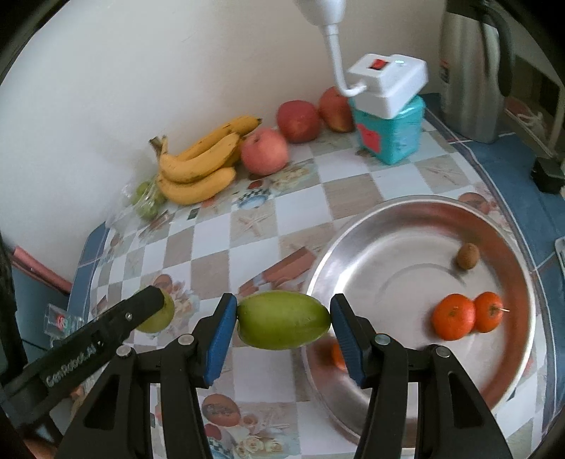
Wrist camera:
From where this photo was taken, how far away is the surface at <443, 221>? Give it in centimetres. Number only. 17.5
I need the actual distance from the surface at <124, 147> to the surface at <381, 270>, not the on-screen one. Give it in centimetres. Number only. 56.1
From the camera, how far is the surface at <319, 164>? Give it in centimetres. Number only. 29.2
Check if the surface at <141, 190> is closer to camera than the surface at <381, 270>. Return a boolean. false
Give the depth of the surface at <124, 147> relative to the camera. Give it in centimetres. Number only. 37.6
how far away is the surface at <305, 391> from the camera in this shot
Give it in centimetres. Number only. 16.6
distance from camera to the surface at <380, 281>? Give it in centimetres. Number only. 19.0
